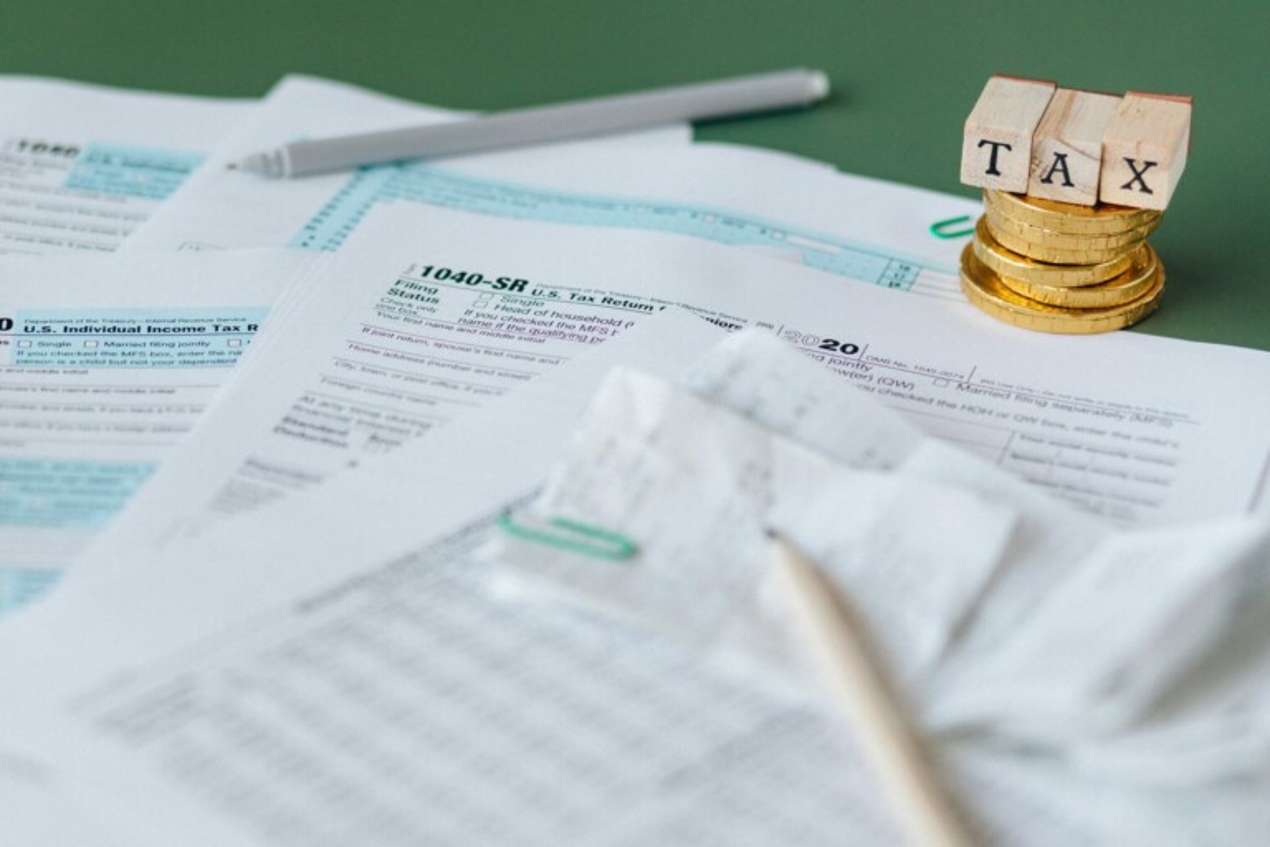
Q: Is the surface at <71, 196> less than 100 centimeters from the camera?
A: yes
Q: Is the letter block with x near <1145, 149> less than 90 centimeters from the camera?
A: yes
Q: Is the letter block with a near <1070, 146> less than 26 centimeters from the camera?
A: no
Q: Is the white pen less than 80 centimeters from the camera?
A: yes
